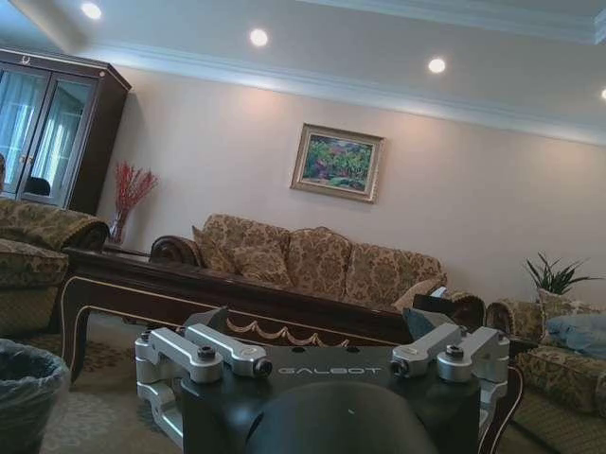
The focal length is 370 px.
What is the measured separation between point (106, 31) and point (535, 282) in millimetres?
4459

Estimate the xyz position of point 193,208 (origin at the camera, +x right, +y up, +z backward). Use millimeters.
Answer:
(-964, 194, -3396)

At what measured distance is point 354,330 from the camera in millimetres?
1246

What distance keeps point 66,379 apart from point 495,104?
12.340 ft

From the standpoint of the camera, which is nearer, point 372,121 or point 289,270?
point 289,270

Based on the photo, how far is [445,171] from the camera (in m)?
3.36

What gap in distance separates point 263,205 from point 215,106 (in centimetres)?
109.1

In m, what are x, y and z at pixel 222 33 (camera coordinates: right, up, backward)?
(-0.647, 1.680, -3.138)

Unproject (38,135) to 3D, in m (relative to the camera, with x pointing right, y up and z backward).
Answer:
(-2.217, 0.802, -3.115)

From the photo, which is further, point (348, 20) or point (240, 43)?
point (240, 43)

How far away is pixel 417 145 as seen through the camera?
340.8 cm

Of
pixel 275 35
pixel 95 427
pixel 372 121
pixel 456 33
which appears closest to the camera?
pixel 95 427

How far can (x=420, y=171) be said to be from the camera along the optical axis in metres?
3.37

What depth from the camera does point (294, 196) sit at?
11.095 ft

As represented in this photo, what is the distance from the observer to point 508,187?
3.31 m

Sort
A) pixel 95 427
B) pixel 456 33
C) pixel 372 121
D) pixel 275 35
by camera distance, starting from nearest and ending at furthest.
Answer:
pixel 95 427 < pixel 456 33 < pixel 275 35 < pixel 372 121

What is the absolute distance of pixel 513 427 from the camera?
5.615 feet

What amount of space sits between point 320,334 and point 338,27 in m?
2.44

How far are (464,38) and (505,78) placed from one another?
2.095 ft

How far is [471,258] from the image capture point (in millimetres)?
3234

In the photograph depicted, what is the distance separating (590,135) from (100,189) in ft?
14.89

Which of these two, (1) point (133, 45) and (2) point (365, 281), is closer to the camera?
(2) point (365, 281)

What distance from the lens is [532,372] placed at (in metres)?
1.67
